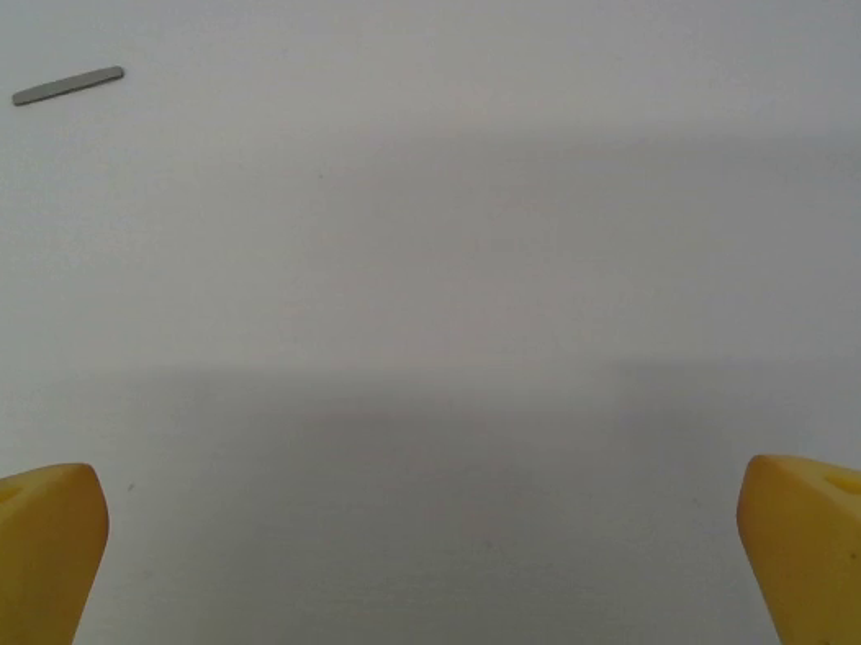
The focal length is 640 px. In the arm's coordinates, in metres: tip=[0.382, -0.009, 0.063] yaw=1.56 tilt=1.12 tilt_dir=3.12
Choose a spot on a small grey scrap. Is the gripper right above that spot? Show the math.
Small grey scrap: at (72, 84)
Going straight down, the gripper lands at: (413, 563)
Error right in the picture ≈ -0.114 m
Error up in the picture ≈ 0.143 m
Picture right, in the arm's axes = (cos(yaw), sin(yaw)) = (cos(1.56), sin(1.56)) = (0.011, 1.000)
Picture up, in the arm's axes = (-sin(yaw), cos(yaw)) = (-1.000, 0.011)
Move = error right × picture right + error up × picture up = -0.114 × (0.011, 1.000) + 0.143 × (-1.000, 0.011) = (-0.144, -0.112) m
Goal = tip + move = (0.382, -0.009) + (-0.144, -0.112) = (0.238, -0.121) m
Length of the move = √((-0.144)² + (-0.112)²) = 0.182 m
Lined up (within 0.02 m)? 0.182 ≥ 0.02, so no
